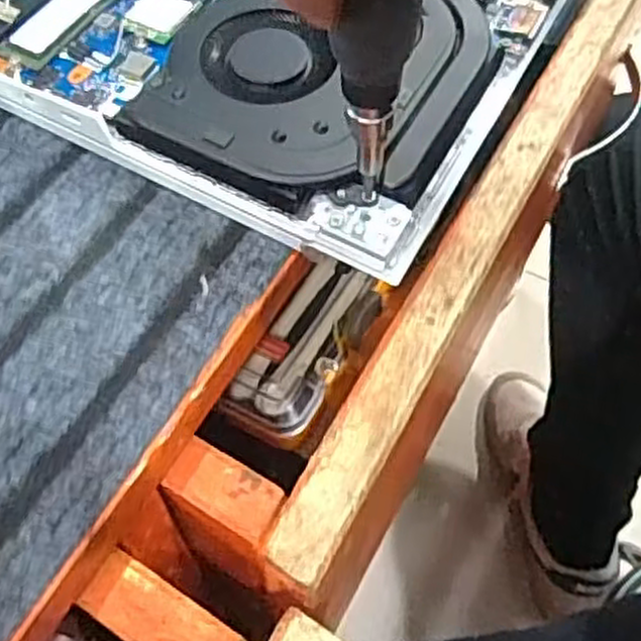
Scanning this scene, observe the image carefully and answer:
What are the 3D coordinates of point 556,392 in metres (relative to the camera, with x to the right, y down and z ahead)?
(0.226, 0.065, 0.797)

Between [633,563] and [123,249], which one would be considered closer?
[123,249]

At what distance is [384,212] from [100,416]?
103mm

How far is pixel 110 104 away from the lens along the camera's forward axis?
26.1cm

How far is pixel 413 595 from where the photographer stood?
939mm

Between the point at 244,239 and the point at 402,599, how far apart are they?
0.763 metres

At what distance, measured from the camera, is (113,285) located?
0.808 ft

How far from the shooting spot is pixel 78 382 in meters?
0.230

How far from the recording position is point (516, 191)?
0.272 meters

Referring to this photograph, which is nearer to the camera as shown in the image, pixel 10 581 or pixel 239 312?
pixel 10 581

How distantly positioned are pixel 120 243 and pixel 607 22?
214 millimetres

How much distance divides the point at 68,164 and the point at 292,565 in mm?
156

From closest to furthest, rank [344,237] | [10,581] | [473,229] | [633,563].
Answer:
[10,581] < [344,237] < [473,229] < [633,563]

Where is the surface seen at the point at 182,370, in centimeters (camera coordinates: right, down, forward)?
(-4.1, 1.4, 23.3)

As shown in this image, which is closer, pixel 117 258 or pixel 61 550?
pixel 61 550

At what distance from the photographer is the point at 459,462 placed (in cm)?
101.8

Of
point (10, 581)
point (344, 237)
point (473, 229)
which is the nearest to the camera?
point (10, 581)

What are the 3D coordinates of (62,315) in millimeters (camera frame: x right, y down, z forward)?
(-81, -2, 241)

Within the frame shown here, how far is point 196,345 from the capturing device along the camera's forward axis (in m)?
0.237

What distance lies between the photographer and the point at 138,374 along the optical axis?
0.232 meters

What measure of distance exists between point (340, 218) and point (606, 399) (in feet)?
1.994

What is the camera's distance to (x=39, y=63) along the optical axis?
0.884 ft
